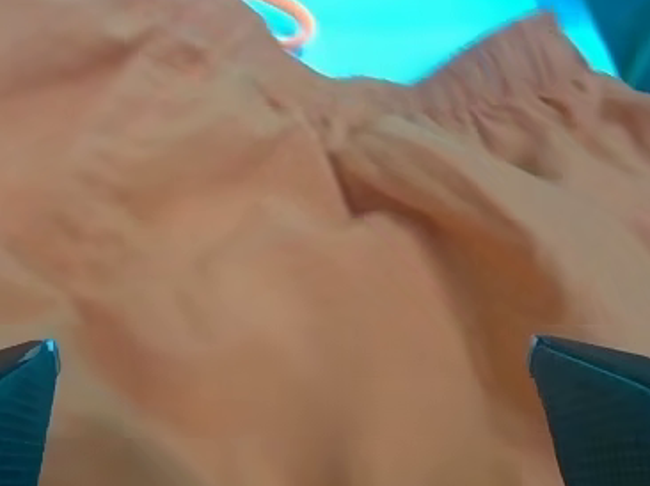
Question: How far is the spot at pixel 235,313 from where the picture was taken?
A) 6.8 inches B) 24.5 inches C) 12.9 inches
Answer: A) 6.8 inches

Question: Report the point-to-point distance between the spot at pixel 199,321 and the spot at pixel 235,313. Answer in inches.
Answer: 0.4 inches

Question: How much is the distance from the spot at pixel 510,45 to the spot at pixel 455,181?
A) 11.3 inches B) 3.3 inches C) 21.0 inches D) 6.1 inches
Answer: B) 3.3 inches

